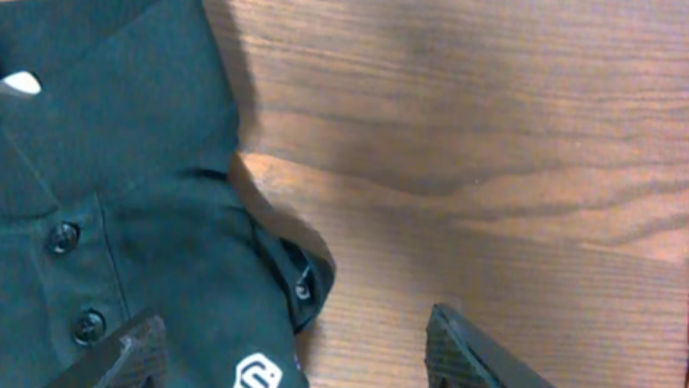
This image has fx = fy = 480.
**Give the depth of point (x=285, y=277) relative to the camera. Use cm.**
22.9

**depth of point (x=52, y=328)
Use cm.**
20.2

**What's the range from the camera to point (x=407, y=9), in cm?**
28.8

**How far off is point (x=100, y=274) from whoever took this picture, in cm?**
20.7

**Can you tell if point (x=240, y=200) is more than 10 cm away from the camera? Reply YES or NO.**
YES

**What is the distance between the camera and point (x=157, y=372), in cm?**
8.9

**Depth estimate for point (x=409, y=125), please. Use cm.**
27.6

